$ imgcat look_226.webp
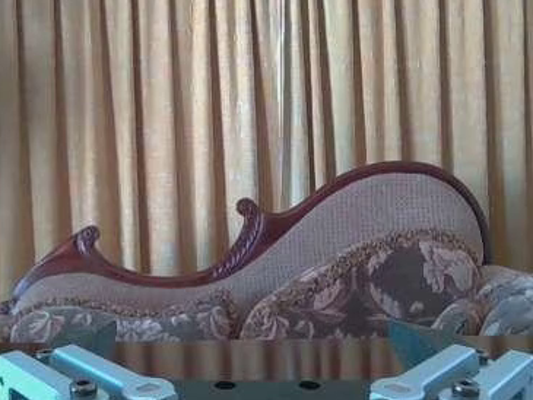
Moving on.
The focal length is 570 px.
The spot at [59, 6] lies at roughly 2.48 m from the camera.
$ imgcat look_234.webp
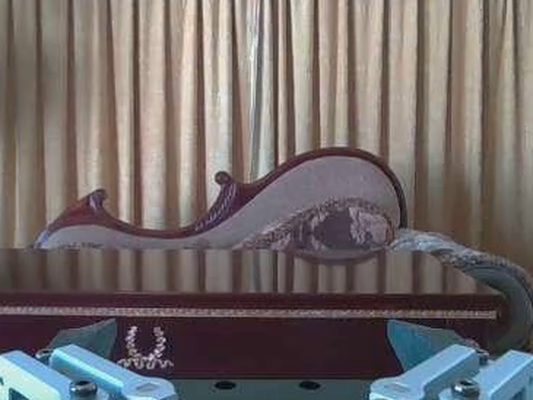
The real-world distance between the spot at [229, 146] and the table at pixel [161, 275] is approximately 2.01 m.
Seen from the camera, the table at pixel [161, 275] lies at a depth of 1.08 m.
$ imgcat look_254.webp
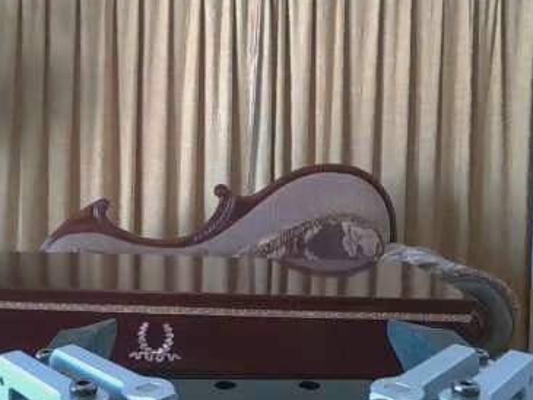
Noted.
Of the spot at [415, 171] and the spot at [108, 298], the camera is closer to the spot at [108, 298].
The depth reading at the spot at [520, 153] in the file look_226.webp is 2.52 m.
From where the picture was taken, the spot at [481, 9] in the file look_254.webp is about 3.26 m away.
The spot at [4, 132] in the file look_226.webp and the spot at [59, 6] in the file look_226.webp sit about 0.61 m from each other.
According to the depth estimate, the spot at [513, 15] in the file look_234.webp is 3.13 m from the camera.
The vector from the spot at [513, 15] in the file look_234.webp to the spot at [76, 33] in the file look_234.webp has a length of 2.34 m.
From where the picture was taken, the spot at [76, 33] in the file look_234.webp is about 3.00 m away.
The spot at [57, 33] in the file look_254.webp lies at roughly 3.11 m from the camera.
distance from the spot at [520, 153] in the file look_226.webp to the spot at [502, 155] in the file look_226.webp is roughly 0.08 m
